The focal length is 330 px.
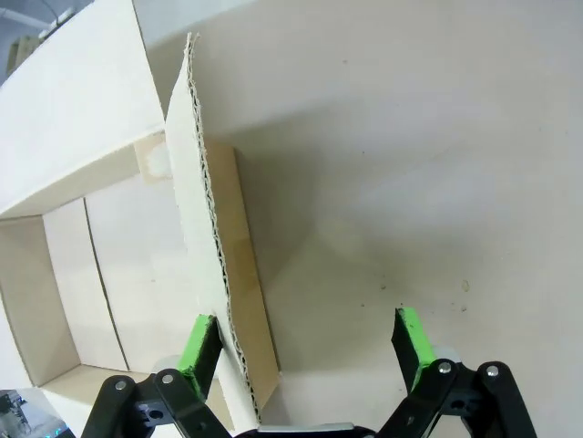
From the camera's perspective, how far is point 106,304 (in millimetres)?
377

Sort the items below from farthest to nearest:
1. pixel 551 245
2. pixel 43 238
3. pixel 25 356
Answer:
pixel 43 238 → pixel 25 356 → pixel 551 245

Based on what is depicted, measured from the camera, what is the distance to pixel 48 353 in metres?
0.368

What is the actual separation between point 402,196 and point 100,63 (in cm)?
27.1

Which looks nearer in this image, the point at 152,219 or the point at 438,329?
the point at 438,329

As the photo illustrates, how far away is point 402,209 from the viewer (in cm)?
27.3

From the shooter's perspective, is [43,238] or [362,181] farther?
[43,238]

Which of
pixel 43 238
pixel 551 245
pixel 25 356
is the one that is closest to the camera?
pixel 551 245

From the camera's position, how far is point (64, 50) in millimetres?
206

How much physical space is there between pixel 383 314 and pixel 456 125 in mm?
181

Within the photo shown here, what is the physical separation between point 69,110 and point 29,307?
312 mm

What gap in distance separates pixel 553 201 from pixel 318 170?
0.223 meters

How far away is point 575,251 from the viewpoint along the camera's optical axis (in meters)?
0.230

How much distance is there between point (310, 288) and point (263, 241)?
6.2cm

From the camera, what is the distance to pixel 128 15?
184 mm

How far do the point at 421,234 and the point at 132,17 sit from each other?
0.288 meters

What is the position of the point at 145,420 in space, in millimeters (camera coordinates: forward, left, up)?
(88, 48, -64)

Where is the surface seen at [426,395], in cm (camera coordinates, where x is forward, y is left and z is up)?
(8.2, -3.9, -4.9)

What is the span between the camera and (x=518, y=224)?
24.5 cm

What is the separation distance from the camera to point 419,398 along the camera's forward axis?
8.1cm

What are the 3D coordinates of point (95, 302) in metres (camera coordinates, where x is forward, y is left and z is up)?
(0.384, 0.266, -0.104)

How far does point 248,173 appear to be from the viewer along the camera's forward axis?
0.307m

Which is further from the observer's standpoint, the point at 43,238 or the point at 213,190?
the point at 43,238
